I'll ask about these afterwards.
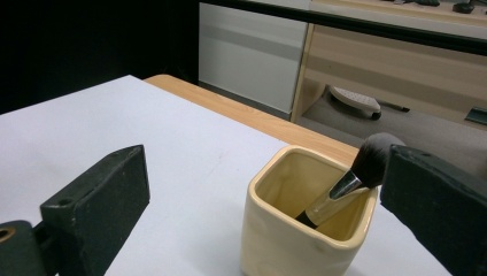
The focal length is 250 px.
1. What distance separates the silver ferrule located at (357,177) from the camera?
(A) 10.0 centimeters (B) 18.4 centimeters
B
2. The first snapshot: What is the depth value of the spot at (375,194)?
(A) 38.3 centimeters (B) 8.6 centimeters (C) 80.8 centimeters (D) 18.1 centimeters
D
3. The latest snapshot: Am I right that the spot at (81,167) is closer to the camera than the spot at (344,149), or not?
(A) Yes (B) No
A
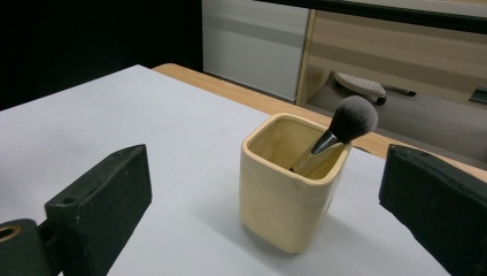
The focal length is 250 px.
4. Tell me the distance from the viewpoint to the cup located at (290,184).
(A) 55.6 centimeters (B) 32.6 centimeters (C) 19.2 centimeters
C
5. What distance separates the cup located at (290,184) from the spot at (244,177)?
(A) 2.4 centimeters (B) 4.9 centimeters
B
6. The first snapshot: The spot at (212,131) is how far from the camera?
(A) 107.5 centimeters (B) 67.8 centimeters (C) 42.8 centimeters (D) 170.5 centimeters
C
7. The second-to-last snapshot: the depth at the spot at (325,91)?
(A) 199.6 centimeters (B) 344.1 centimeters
A
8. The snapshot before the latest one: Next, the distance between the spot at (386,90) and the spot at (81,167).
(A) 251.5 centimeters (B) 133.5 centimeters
B
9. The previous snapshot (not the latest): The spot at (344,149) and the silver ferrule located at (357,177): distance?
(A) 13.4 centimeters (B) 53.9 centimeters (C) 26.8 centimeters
C
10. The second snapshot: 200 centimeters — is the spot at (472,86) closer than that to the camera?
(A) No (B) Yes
B
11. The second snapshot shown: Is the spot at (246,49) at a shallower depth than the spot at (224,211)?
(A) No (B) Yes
A
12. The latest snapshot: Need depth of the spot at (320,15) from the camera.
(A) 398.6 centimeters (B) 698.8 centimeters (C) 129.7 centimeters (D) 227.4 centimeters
C
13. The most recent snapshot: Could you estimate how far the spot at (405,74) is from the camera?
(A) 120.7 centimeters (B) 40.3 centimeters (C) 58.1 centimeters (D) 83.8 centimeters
A
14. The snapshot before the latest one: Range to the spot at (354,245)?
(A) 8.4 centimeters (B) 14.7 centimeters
B
